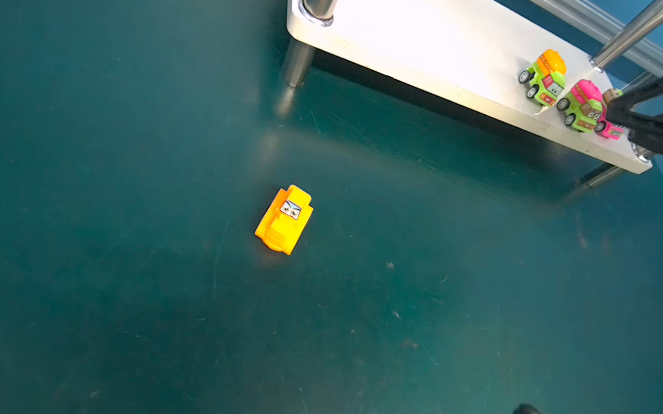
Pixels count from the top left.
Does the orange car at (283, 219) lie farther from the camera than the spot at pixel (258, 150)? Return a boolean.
False
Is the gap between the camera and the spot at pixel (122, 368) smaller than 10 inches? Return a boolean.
True
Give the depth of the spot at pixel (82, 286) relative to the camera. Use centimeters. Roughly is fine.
19 centimeters
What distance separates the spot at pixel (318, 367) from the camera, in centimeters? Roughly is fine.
22 centimeters
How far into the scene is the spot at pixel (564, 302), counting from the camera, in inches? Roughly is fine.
14 inches
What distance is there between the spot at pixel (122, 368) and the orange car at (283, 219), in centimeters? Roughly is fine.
12 centimeters
